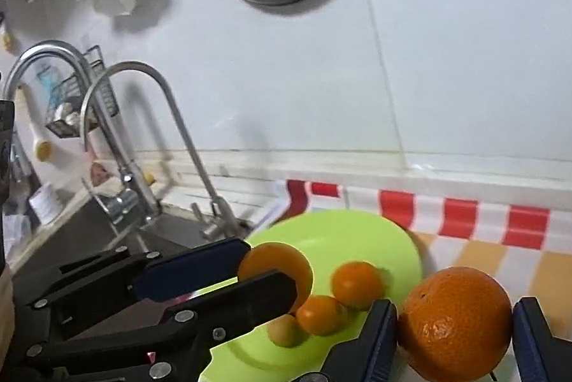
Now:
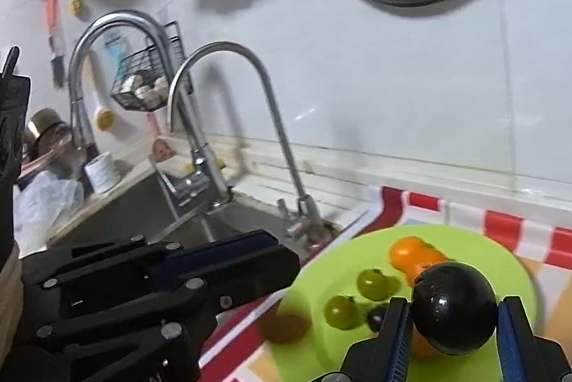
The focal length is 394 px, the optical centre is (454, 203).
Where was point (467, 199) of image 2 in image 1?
[363, 182]
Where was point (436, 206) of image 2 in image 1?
[336, 192]
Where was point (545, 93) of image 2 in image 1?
[417, 69]
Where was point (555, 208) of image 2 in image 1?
[444, 180]
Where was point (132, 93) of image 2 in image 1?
[62, 121]
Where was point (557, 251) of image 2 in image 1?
[450, 222]
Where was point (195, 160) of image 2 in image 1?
[124, 178]
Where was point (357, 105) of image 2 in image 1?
[257, 105]
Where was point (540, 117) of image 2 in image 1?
[416, 93]
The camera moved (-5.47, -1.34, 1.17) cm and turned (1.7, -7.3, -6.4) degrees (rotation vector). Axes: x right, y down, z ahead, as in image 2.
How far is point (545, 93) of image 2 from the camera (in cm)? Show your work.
Match in image 1: (417, 69)
Lens distortion: too large to triangulate
Depth ~ 32.0 cm
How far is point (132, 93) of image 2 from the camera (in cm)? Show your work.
Match in image 1: (62, 121)
Lens distortion: too large to triangulate
Depth ~ 54.7 cm
